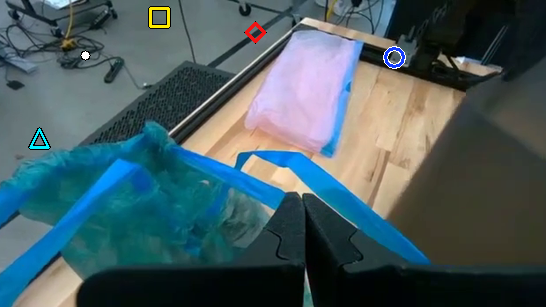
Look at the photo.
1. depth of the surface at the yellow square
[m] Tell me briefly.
Looks like 2.69m.
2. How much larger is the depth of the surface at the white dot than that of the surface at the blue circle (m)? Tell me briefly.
That's about 1.38m.
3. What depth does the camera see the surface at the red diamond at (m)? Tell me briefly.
Looks like 2.53m.
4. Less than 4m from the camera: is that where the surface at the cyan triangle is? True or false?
true
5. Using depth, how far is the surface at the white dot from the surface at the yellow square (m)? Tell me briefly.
~0.83m
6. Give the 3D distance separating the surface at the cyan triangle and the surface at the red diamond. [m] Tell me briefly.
Around 1.78m, point to point.
